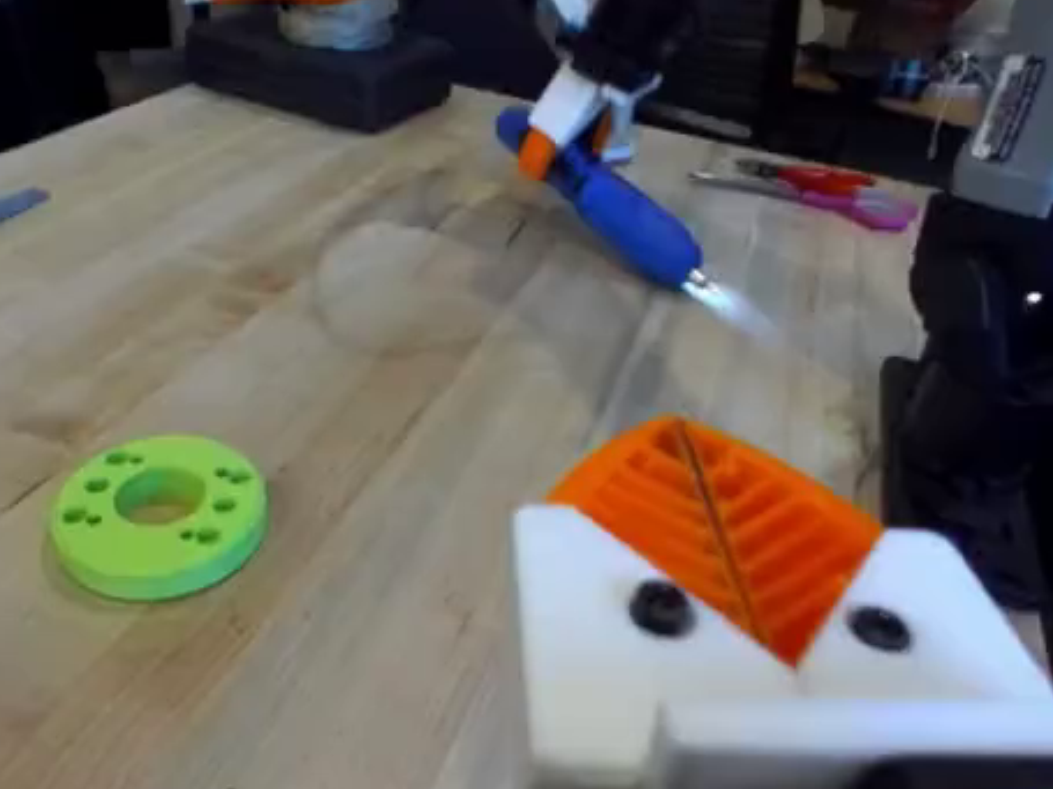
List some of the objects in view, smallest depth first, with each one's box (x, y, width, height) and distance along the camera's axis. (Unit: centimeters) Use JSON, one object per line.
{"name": "green plastic disc", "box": [51, 435, 217, 164], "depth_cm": 38.0}
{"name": "pink-handled scissors", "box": [690, 160, 229, 71], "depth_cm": 76.6}
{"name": "red-handled pliers", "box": [736, 160, 141, 37], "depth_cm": 80.4}

